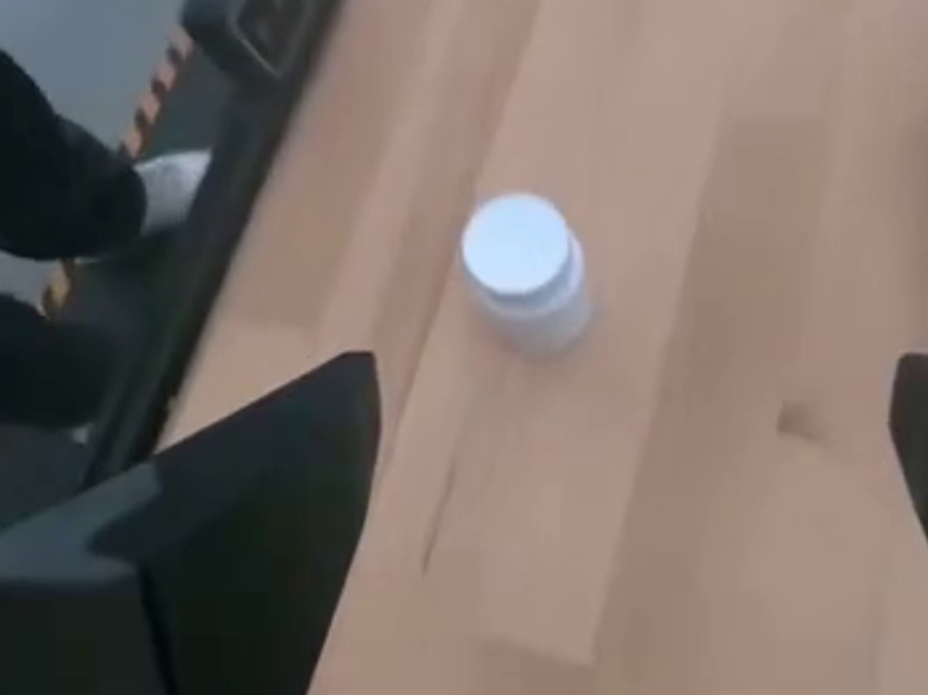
| the white cap located at 515,248 width | 4 centimeters |
